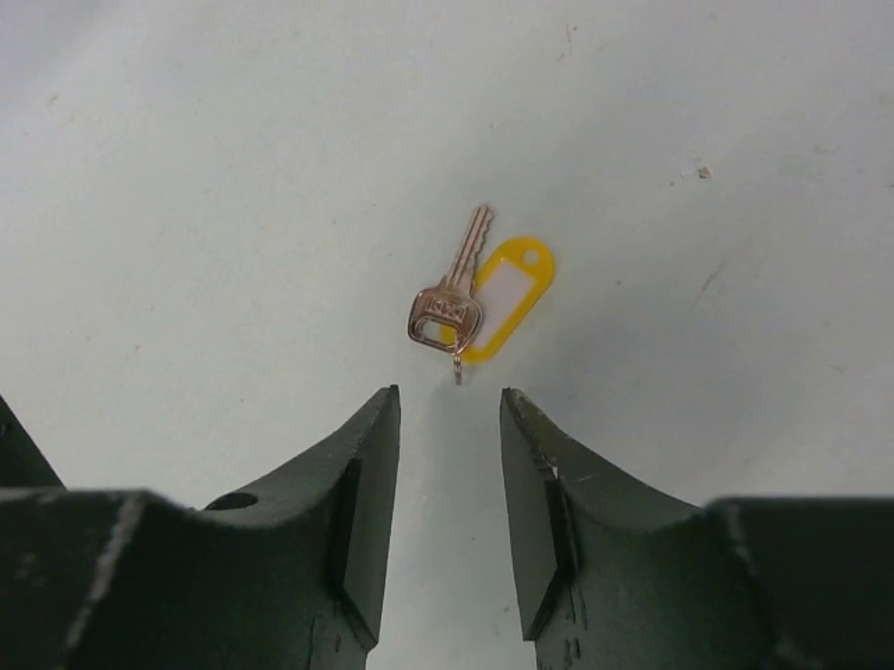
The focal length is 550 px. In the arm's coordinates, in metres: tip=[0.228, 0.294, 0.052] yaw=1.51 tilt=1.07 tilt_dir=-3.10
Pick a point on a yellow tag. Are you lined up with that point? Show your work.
Yellow tag: pixel (517, 272)
Where the gripper would land if lowered vertically: (470, 405)
Error right in the picture ≈ 0.017 m
Error up in the picture ≈ 0.044 m
Picture right, in the arm's axes = (cos(yaw), sin(yaw)) = (cos(1.51), sin(1.51)) = (0.061, 0.998)
Picture up, in the arm's axes = (-sin(yaw), cos(yaw)) = (-0.998, 0.061)
Move = error right * picture right + error up * picture up = 0.017 * (0.061, 0.998) + 0.044 * (-0.998, 0.061) = (-0.043, 0.020) m
Goal = tip + move = (0.228, 0.294) + (-0.043, 0.020) = (0.185, 0.314) m
Length of the move = sqrt((-0.043)^2 + 0.020^2) = 0.047 m
Lined up (within 0.02 m)? 0.047 >= 0.02, so no
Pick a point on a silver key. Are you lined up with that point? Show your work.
Silver key: pixel (444, 303)
Where the gripper would land if lowered vertically: (470, 405)
Error right in the picture ≈ -0.008 m
Error up in the picture ≈ 0.035 m
Picture right, in the arm's axes = (cos(yaw), sin(yaw)) = (cos(1.51), sin(1.51)) = (0.061, 0.998)
Picture up, in the arm's axes = (-sin(yaw), cos(yaw)) = (-0.998, 0.061)
Move = error right * picture right + error up * picture up = -0.008 * (0.061, 0.998) + 0.035 * (-0.998, 0.061) = (-0.035, -0.006) m
Goal = tip + move = (0.228, 0.294) + (-0.035, -0.006) = (0.193, 0.288) m
Length of the move = sqrt((-0.035)^2 + (-0.006)^2) = 0.036 m
Lined up (within 0.02 m)? 0.036 >= 0.02, so no
